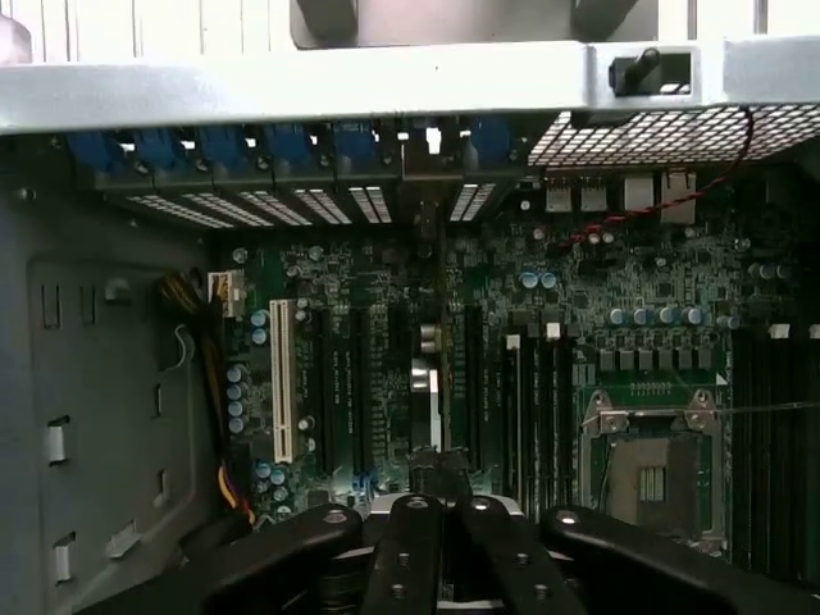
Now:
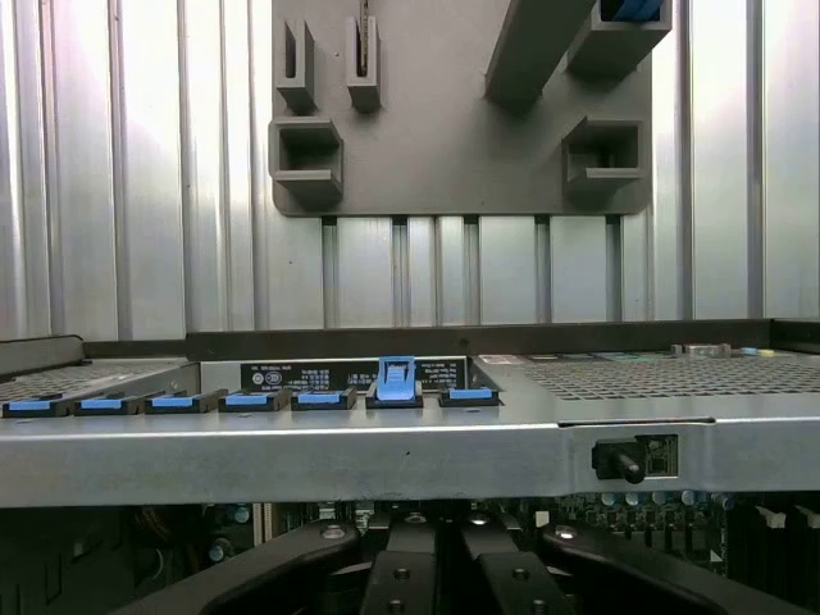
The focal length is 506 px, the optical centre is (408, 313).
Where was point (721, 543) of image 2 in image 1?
[727, 367]
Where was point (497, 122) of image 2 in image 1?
out of view
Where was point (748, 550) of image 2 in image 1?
[753, 370]
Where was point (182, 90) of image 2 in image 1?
out of view
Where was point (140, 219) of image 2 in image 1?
hidden
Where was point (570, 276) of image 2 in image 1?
hidden
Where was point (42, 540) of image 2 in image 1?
[79, 260]
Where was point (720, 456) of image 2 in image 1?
[731, 71]
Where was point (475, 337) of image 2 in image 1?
hidden
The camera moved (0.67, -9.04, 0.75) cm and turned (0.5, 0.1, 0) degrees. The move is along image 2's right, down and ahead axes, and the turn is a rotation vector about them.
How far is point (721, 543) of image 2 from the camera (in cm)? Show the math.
Match in image 1: (727, 367)
Lens distortion: small
Without the rotation = (727, 367) rotated by (-0.5, -0.1, 0) degrees = (726, 371)
Shift in y = 371 − 543 = -172 px
Pixels from centre = 371 − 313 = 58 px
Depth = (focal length × move down − pixels from centre × move ahead) ÷ shift = (506 × (-9.04) − 58 × 0.75) ÷ (-172) = (-4574.24 − 43.5) ÷ (-172) = -4617.74 ÷ (-172) = 26.8 cm
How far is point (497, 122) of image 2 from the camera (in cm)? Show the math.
Match in image 1: out of view, so can't triangulate
Depth ≈ 27.8 cm
